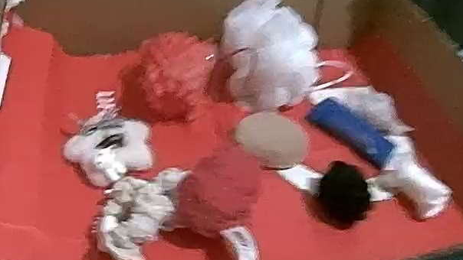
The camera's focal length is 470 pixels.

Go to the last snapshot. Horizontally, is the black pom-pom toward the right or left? Right.
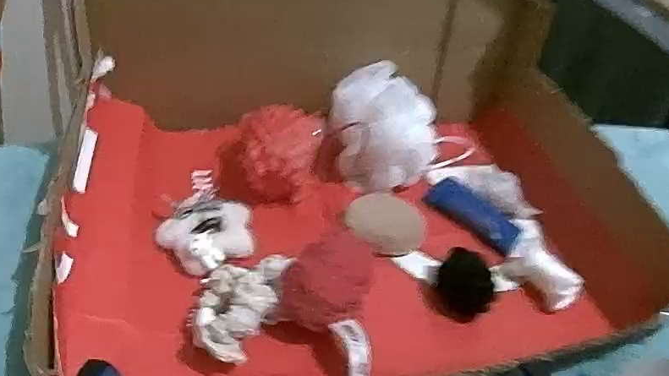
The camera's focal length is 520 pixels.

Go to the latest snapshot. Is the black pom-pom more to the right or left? Right.
